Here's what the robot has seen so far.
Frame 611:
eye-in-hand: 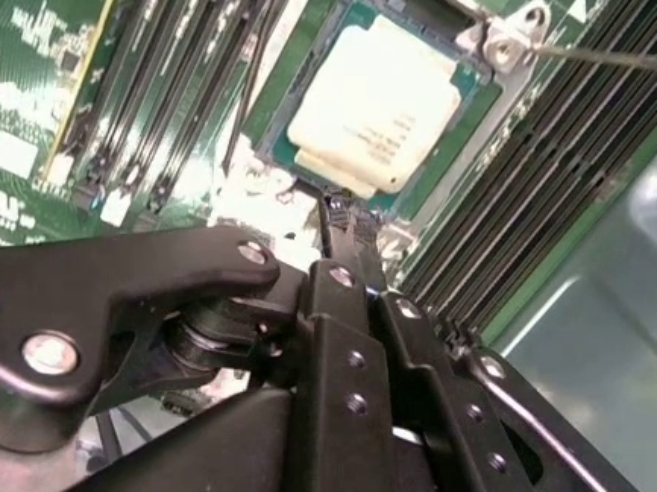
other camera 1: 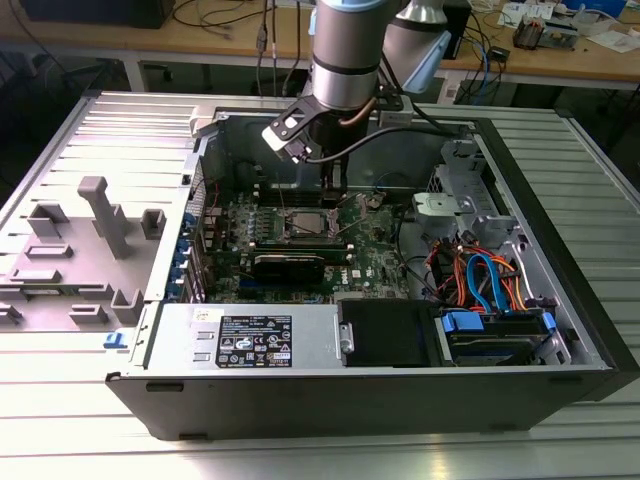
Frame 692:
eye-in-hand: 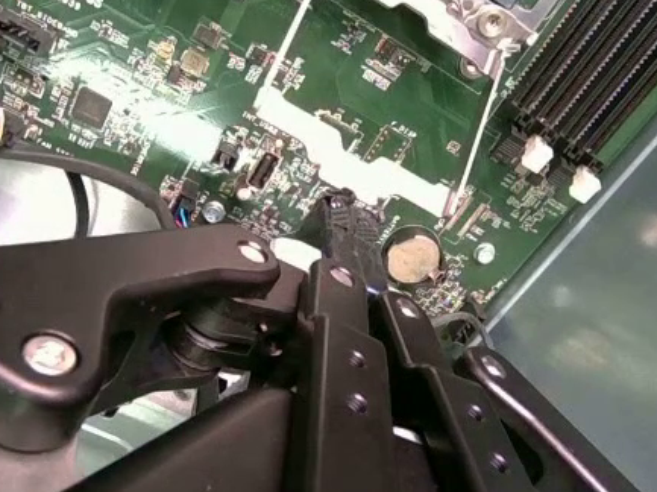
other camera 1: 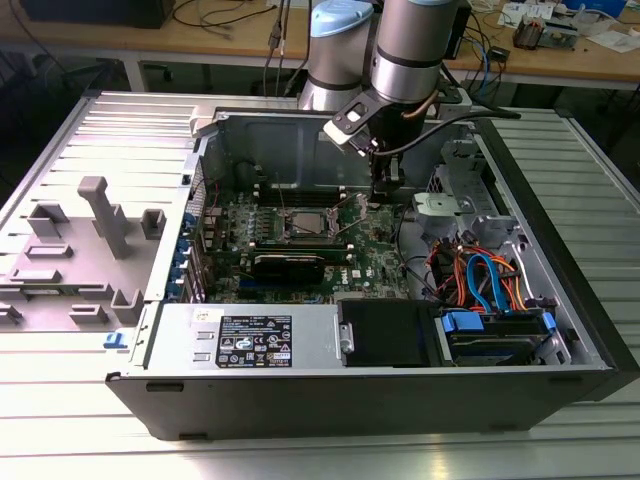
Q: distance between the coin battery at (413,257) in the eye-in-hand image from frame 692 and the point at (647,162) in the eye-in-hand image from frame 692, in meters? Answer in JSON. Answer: {"estimate_m": 0.082}
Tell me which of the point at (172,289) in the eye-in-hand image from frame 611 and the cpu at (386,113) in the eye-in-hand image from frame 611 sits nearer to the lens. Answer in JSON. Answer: {"estimate": "point at (172,289) in the eye-in-hand image from frame 611"}
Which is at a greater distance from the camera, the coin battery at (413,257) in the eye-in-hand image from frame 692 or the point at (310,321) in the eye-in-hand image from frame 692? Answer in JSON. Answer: {"estimate": "coin battery at (413,257) in the eye-in-hand image from frame 692"}
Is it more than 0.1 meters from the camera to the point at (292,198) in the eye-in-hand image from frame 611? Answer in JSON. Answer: {"estimate": true}
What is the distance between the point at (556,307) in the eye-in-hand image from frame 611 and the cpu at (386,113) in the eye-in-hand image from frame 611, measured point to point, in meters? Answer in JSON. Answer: {"estimate_m": 0.095}
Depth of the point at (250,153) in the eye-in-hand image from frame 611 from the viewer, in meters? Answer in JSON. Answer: {"estimate_m": 0.192}
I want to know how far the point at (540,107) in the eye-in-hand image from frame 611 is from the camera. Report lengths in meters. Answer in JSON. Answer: {"estimate_m": 0.192}
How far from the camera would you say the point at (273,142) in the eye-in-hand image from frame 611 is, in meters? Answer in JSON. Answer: {"estimate_m": 0.190}
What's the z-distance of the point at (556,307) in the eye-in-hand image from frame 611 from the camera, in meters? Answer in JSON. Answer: {"estimate_m": 0.218}
